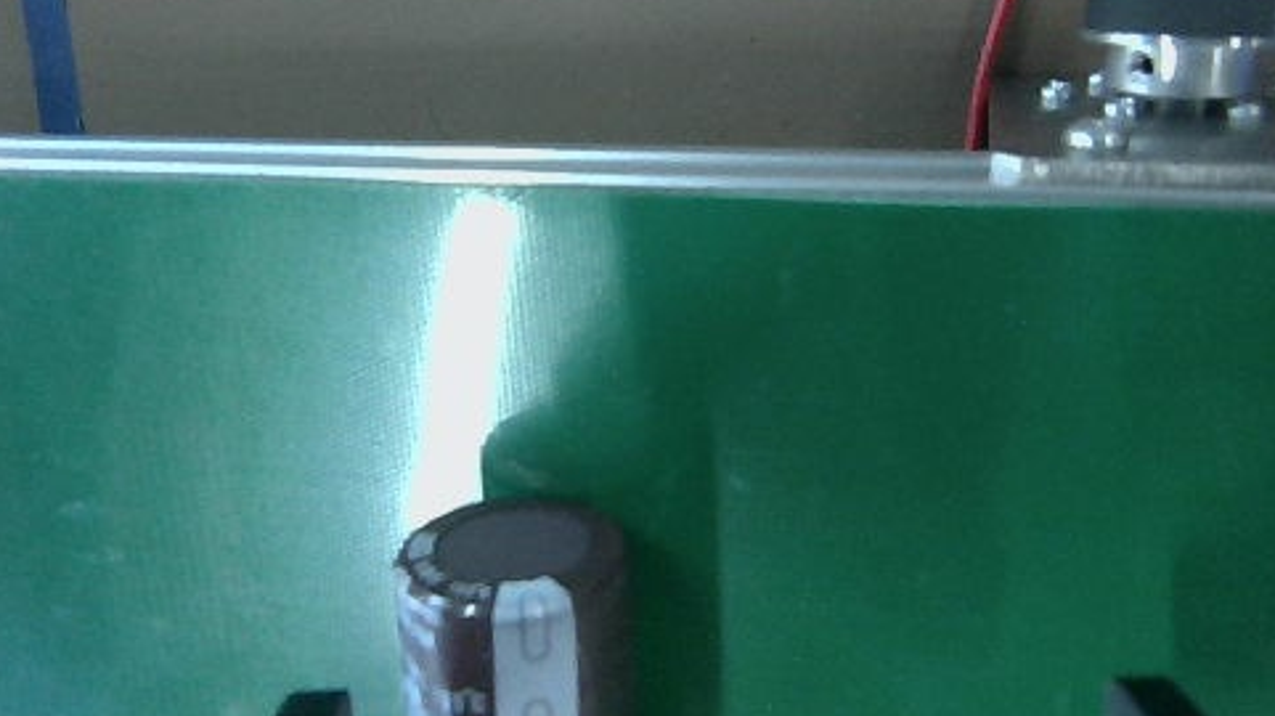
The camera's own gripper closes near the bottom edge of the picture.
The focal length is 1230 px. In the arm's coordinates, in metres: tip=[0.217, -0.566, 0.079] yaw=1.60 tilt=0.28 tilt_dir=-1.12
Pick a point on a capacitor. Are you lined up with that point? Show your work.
Capacitor: pixel (518, 709)
Spot straight below the gripper: (730, 684)
Offset right in the image ≈ -0.023 m
Offset up in the image ≈ 0.006 m, after correcting for the viewing angle (in raw pixels, the point is below the landing spot)
Image right, in the arm's axes = (cos(yaw), sin(yaw)) = (cos(1.60), sin(1.60)) = (-0.029, 1.000)
Image up, in the arm's axes = (-sin(yaw), cos(yaw)) = (-1.000, -0.029)
Move = offset right · image right + offset up · image up = -0.023 · (-0.029, 1.000) + 0.006 · (-1.000, -0.029) = (-0.005, -0.023) m
New position = tip + move = (0.217, -0.566) + (-0.005, -0.023) = (0.212, -0.589) m
Distance to move = √((-0.005)² + (-0.023)²) = 0.024 m
Lined up (within 0.02 m)? 0.024 ≥ 0.02, so no
